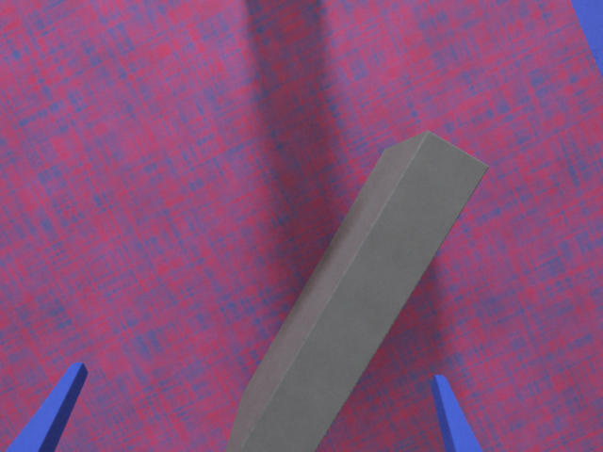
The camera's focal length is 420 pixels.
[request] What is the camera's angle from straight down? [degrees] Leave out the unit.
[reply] 6
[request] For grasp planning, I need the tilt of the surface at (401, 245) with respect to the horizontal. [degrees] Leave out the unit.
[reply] 0
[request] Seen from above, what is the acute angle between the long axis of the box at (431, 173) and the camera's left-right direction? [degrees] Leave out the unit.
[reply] 60
